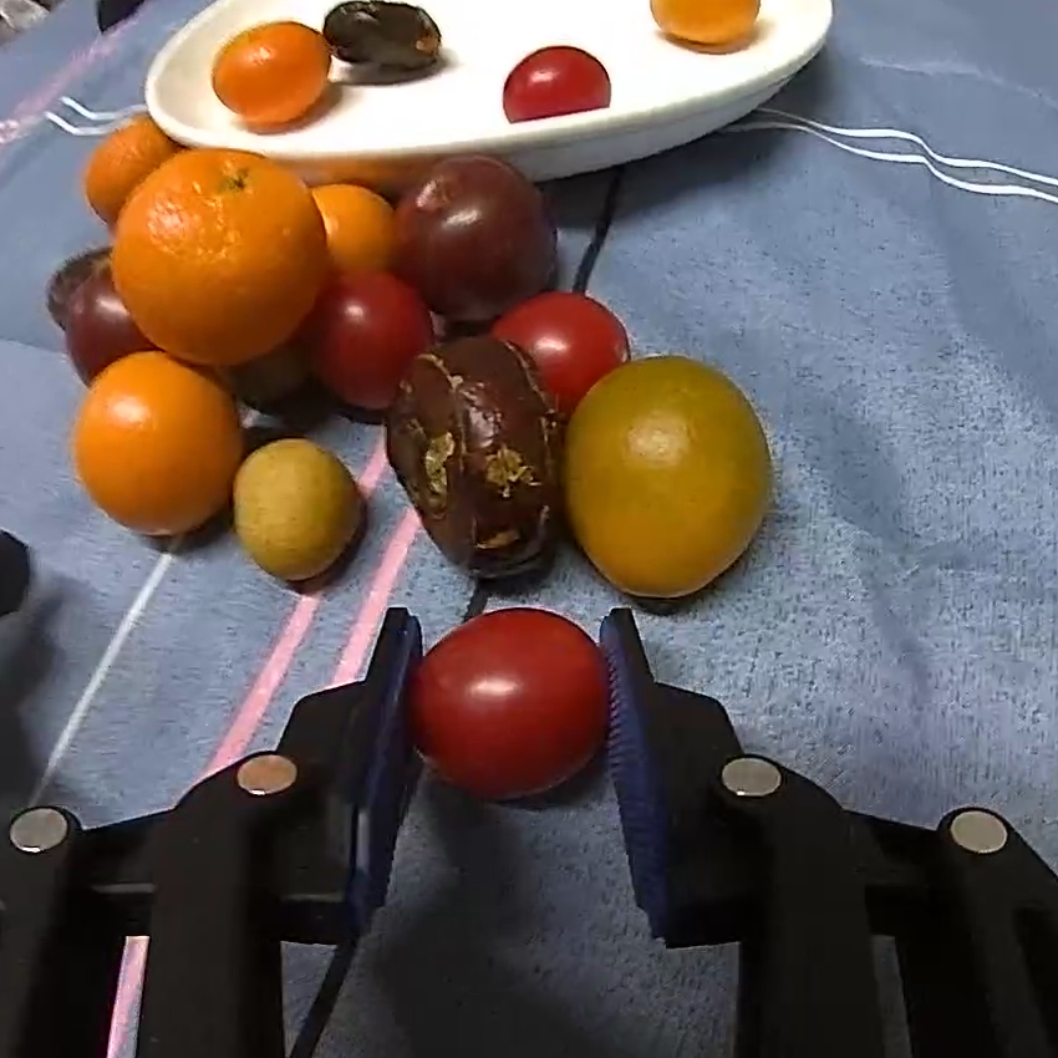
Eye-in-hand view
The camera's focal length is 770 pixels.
Prompt: To put the orange tomato at [268, 76] at the image centre by sliding the object itself, should it move right or left?
Response: right

Prompt: A lid slides in horizontally and hides the red tomato at [509, 706] only after hiding the orange tomato at [268, 76]. From which side of the image does it enter: right or left?
Response: left

Prompt: Does the orange tomato at [268, 76] fall short of being as far from the camera as the small yellow fruit at [295, 503]?
Response: no

Prompt: If the red tomato at [509, 706] tows the small yellow fruit at [295, 503] behind it, which way is the pair heading in the image, left or right?
Response: right

Prompt: Making a collage where they overlap and the real depth order is kept, which of the orange tomato at [268, 76] or the red tomato at [509, 706] goes behind?
Response: the orange tomato

